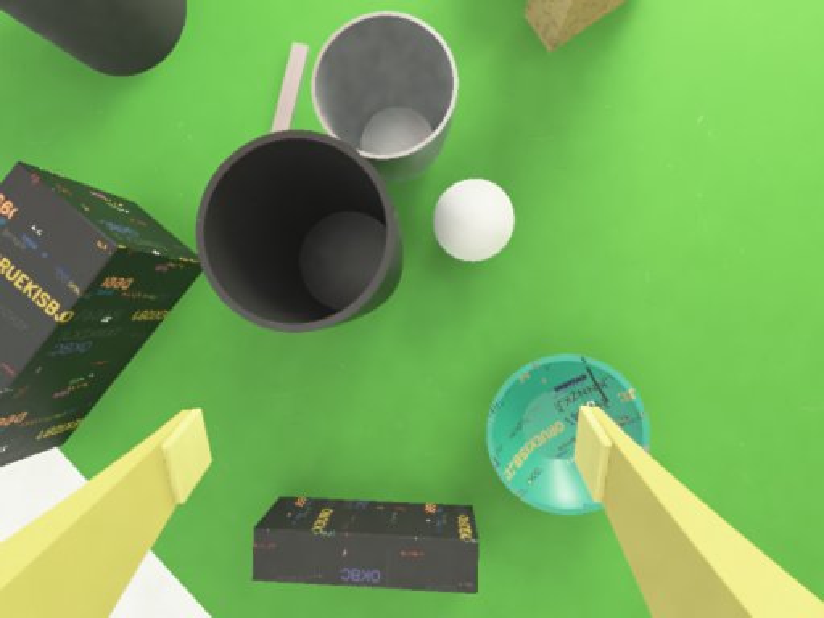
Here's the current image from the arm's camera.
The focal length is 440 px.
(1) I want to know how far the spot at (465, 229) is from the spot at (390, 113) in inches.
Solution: 3.7 inches
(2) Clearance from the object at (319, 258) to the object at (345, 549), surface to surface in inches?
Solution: 4.1 inches
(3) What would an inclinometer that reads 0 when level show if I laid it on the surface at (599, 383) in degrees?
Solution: 45°
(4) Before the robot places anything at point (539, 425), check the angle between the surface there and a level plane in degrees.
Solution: 0°
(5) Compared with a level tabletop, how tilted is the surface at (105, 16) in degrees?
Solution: 89°
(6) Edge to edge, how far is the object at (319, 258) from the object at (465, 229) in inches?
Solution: 0.7 inches
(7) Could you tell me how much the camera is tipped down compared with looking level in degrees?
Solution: 87°
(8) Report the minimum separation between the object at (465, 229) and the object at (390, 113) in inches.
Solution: 0.6 inches
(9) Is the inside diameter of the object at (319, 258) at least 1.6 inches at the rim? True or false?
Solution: true
